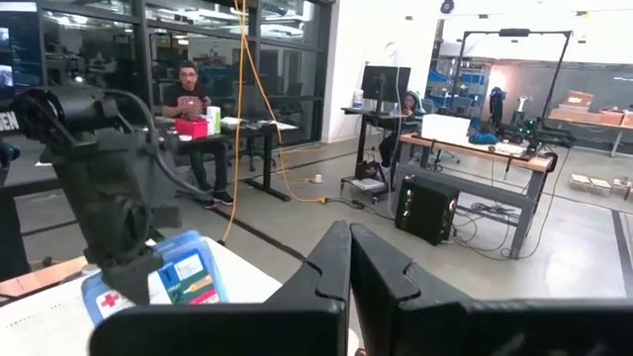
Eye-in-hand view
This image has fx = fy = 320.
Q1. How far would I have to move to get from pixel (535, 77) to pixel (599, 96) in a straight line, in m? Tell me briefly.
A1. Looks like 1.12 metres.

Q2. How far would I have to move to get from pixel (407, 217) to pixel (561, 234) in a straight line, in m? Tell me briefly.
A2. Looks like 1.57 metres.

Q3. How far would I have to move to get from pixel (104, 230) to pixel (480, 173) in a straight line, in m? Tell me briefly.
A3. Looks like 3.78 metres.

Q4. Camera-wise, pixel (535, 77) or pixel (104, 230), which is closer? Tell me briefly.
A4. pixel (104, 230)

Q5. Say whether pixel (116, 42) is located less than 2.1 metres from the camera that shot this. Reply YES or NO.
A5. NO

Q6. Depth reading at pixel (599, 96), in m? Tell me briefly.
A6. I'd estimate 4.05 metres.

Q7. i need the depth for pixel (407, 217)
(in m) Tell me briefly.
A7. About 2.92 metres.

